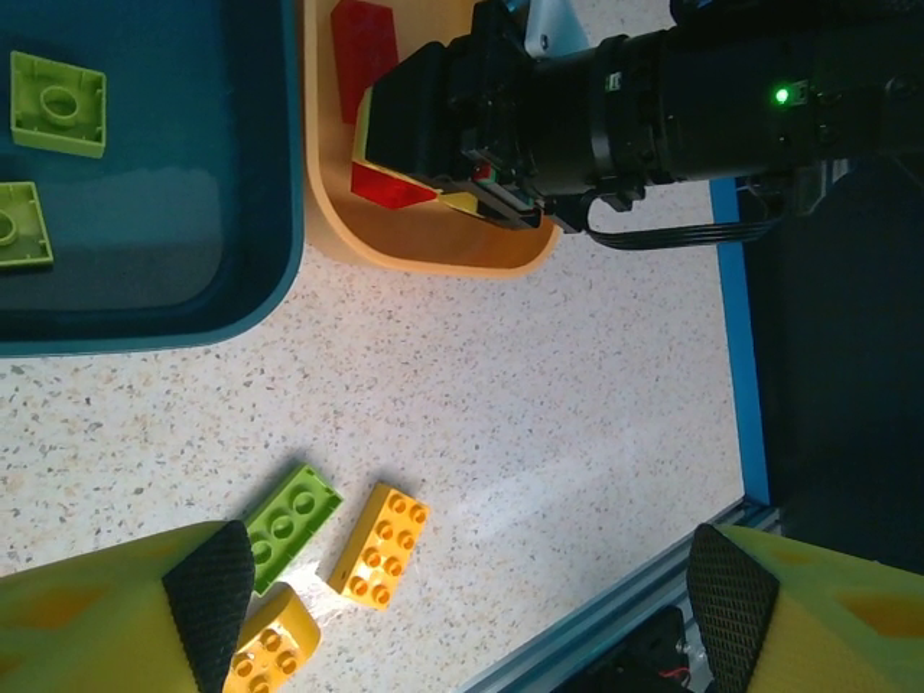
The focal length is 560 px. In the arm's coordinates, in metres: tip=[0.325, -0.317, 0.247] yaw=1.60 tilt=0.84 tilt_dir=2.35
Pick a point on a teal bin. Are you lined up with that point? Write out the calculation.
Teal bin: at (173, 146)
Spot straight below the gripper: (175, 437)
Gap right in the image ≈ -0.007 m
Gap up in the image ≈ 0.142 m
Image right, in the arm's axes = (cos(yaw), sin(yaw)) = (cos(1.60), sin(1.60)) = (-0.029, 1.000)
Image up, in the arm's axes = (-sin(yaw), cos(yaw)) = (-1.000, -0.029)
Move = gap right × image right + gap up × image up = -0.007 × (-0.029, 1.000) + 0.142 × (-1.000, -0.029) = (-0.142, -0.011) m
Target = tip + move = (0.325, -0.317) + (-0.142, -0.011) = (0.183, -0.328) m
Length of the move = √((-0.142)² + (-0.011)²) = 0.142 m
Lined up (within 0.02 m)? 0.142 ≥ 0.02, so no
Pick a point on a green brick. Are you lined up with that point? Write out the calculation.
Green brick: at (292, 508)
Spot straight below the gripper: (175, 437)
Gap right in the image ≈ 0.055 m
Gap up in the image ≈ -0.041 m
Image right, in the arm's axes = (cos(yaw), sin(yaw)) = (cos(1.60), sin(1.60)) = (-0.029, 1.000)
Image up, in the arm's axes = (-sin(yaw), cos(yaw)) = (-1.000, -0.029)
Move = gap right × image right + gap up × image up = 0.055 × (-0.029, 1.000) + (-0.041) × (-1.000, -0.029) = (0.039, 0.056) m
Target = tip + move = (0.325, -0.317) + (0.039, 0.056) = (0.364, -0.261) m
Length of the move = √(0.039² + 0.056²) = 0.068 m
Lined up (within 0.02 m)? 0.068 ≥ 0.02, so no
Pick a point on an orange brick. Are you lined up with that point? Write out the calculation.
Orange brick: at (378, 543)
Spot straight below the gripper: (175, 437)
Gap right in the image ≈ 0.103 m
Gap up in the image ≈ -0.065 m
Image right, in the arm's axes = (cos(yaw), sin(yaw)) = (cos(1.60), sin(1.60)) = (-0.029, 1.000)
Image up, in the arm's axes = (-sin(yaw), cos(yaw)) = (-1.000, -0.029)
Move = gap right × image right + gap up × image up = 0.103 × (-0.029, 1.000) + (-0.065) × (-1.000, -0.029) = (0.062, 0.105) m
Target = tip + move = (0.325, -0.317) + (0.062, 0.105) = (0.387, -0.212) m
Length of the move = √(0.062² + 0.105²) = 0.122 m
Lined up (within 0.02 m)? 0.122 ≥ 0.02, so no
